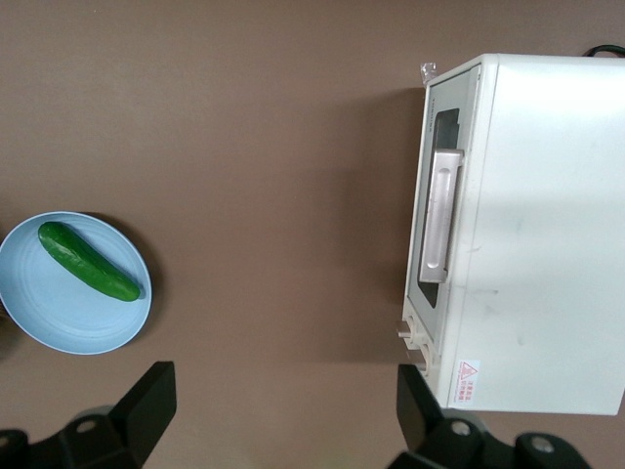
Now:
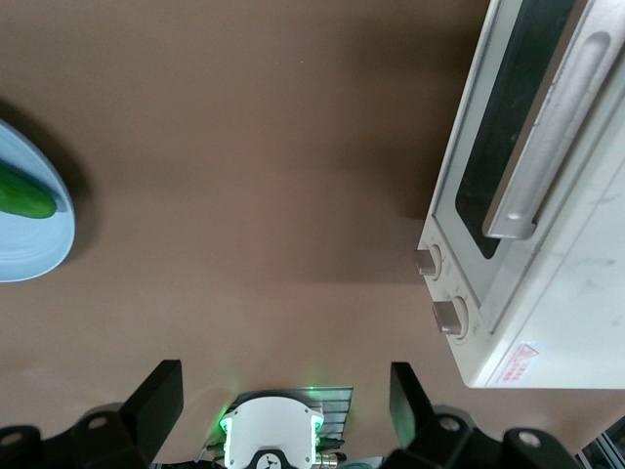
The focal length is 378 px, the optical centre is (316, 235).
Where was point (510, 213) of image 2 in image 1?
[428, 263]
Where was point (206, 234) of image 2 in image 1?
[241, 318]
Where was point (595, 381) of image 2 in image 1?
[531, 402]
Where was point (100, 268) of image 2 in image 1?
[156, 348]
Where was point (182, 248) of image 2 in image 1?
[221, 330]
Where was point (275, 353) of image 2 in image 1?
[291, 438]
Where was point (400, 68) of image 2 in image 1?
[373, 198]
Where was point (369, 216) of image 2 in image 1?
[363, 302]
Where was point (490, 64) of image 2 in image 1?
[424, 192]
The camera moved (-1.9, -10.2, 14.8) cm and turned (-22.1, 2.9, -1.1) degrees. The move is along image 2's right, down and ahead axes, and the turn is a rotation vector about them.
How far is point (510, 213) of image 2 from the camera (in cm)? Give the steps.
Match in image 1: (428, 263)
Lens distortion: small
With the camera's turn undone = (428, 263) rotated by (22.1, -2.9, 1.1) degrees = (413, 116)
Disparity in x = 413 - 510 = -97 px
Pixels from centre = 413 - 316 = 97 px
Depth = (focal length · move right - pixels from centre · move ahead) / disparity = (378 · (-1.9) - 97 · 14.8) / (-97) = (-718.2 - 1435.6) / (-97) = -2153.8 / (-97) = 22.2 cm
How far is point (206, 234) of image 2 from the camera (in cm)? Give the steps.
Match in image 1: (241, 318)
Lens distortion: small
With the camera's turn undone = (241, 318) rotated by (22.1, -2.9, 1.1) degrees = (221, 169)
Disparity in y = 169 - 234 = -65 px
Pixels from centre = 169 - 235 = -66 px
Depth = (focal length · move down - pixels from centre · move ahead) / disparity = (378 · (-10.2) - (-66) · 14.8) / (-65) = (-3855.6 - (-976.8)) / (-65) = -2878.8 / (-65) = 44.3 cm
